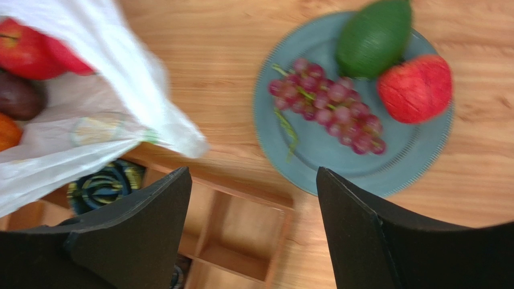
Along the approach axis only, how far from the fingertips to the dark purple fruit seen at (18, 96)? [metres]
0.179m.
Is the dark purple fruit seen at (18, 96) on the gripper's right or left side?
Left.
how far do the fingers have to go forward to get to the grapes seen at (329, 112)
[metres]
0.118m.
Compared with the jaws, is the red fruit seen at (416, 87) on the left or the right?
Right.
Does the extended centerline of the gripper come within 0.05m of the grapes seen at (329, 112)? Reply YES or NO.
NO.
how far ahead along the gripper direction is the red fruit seen at (416, 87)
[metres]
0.111m.
Check the distance from my fingertips to the green fruit seen at (374, 36). [metres]
0.188m.
